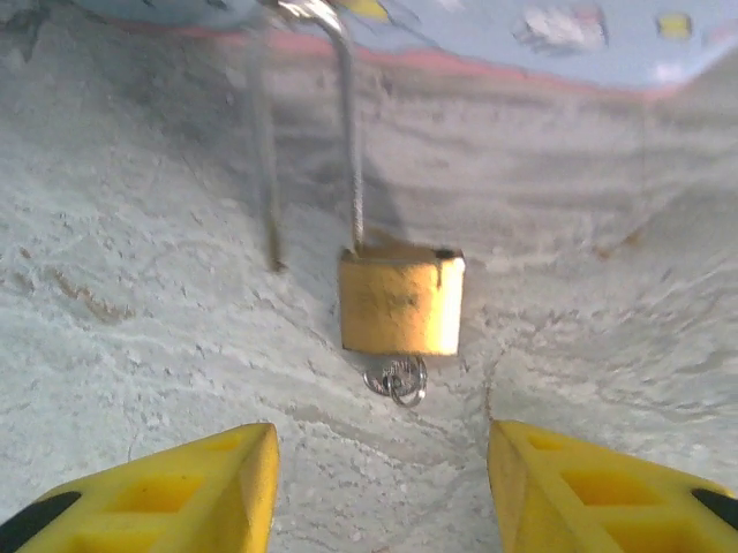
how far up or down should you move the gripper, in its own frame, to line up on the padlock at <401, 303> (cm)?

2.0 centimetres up.

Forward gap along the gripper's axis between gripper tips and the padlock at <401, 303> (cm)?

About 2.4 centimetres.

